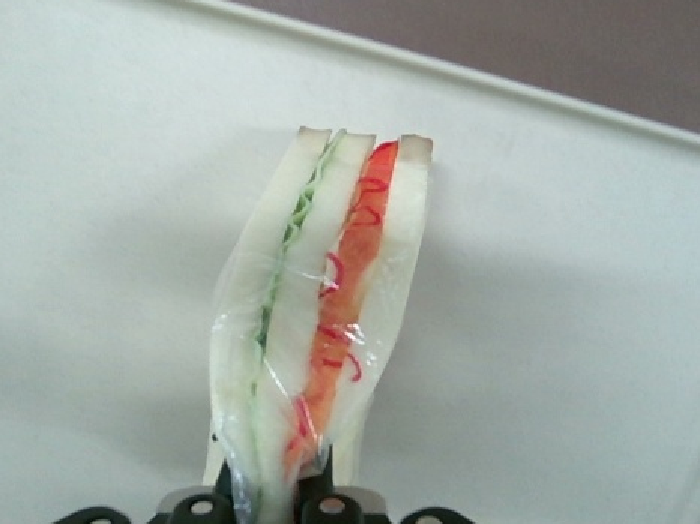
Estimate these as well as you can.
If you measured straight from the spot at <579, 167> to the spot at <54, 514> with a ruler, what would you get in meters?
Approximately 0.270 m.

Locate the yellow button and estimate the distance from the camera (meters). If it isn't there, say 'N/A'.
N/A

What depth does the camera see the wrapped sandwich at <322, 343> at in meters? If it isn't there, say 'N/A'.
0.135 m, roughly.

